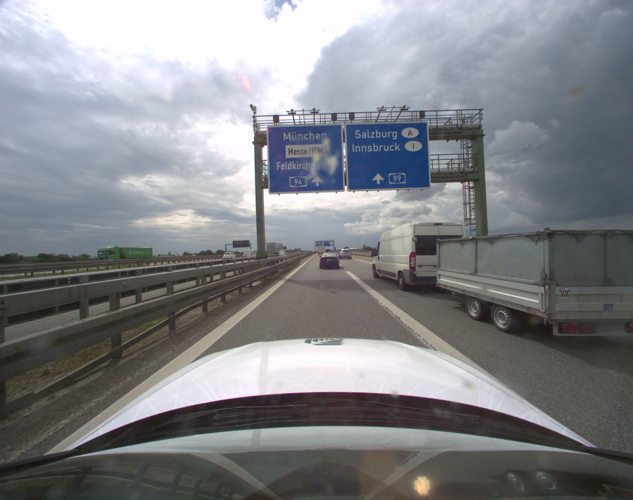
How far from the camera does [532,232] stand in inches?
143

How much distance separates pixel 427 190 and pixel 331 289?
32.6 ft

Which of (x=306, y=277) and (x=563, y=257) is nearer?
(x=563, y=257)

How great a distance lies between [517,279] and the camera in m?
3.89

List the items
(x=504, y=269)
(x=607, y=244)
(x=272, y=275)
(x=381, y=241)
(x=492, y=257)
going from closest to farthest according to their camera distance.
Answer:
(x=607, y=244) < (x=504, y=269) < (x=492, y=257) < (x=381, y=241) < (x=272, y=275)

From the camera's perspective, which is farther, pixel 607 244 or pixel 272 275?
pixel 272 275

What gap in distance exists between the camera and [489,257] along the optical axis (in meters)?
4.55

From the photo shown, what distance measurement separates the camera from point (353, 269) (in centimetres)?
1850

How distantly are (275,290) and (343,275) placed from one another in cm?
611

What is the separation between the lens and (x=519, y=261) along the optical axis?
390 cm

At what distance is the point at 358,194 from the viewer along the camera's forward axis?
1498 cm

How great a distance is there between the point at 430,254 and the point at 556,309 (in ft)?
10.7

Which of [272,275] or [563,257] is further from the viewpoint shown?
[272,275]

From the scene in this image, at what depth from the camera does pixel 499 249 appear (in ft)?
14.2

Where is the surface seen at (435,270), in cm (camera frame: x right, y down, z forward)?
(359, 68, 741)

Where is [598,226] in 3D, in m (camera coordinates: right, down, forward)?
(3.39, -0.27, 2.89)

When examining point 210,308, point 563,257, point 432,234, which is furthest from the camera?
point 432,234

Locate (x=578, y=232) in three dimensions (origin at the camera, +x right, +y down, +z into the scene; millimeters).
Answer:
(3270, -198, 3002)

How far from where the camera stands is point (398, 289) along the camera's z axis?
29.3 feet

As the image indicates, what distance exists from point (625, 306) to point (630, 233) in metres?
0.90

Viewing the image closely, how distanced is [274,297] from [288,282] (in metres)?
3.59

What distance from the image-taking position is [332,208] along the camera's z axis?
1524cm

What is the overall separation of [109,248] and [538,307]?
67.5m
